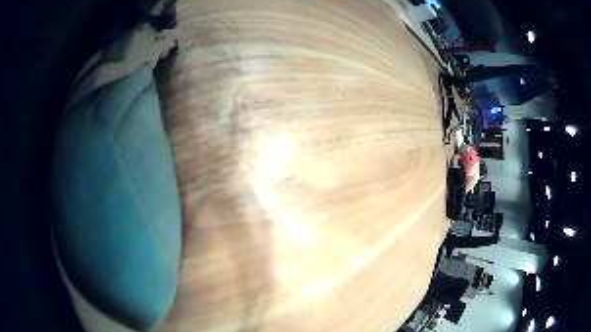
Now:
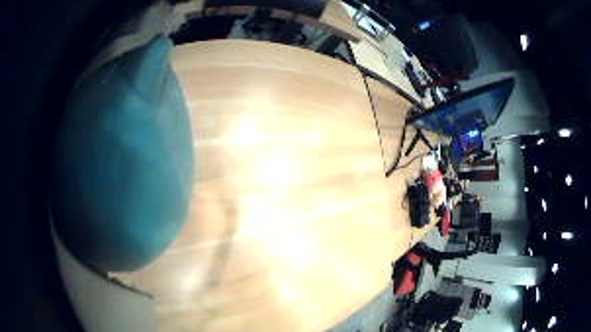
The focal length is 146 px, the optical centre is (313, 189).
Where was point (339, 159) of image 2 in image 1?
[402, 125]
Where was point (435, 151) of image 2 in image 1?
[462, 125]
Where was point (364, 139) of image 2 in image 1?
[424, 95]
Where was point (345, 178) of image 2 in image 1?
[411, 167]
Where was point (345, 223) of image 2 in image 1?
[404, 252]
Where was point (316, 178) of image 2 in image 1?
[367, 173]
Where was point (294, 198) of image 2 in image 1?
[315, 239]
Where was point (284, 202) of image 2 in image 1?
[287, 257]
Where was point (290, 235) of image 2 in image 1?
[309, 315]
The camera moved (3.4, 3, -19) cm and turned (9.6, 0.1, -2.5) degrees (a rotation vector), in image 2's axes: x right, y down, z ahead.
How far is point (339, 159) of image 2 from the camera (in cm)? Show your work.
In image 1: (402, 125)
Lens distortion: too large to triangulate
Estimated depth: about 32.8 cm
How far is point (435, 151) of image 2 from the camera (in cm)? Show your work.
In image 1: (462, 125)
Lens distortion: too large to triangulate
Estimated depth: about 78.8 cm
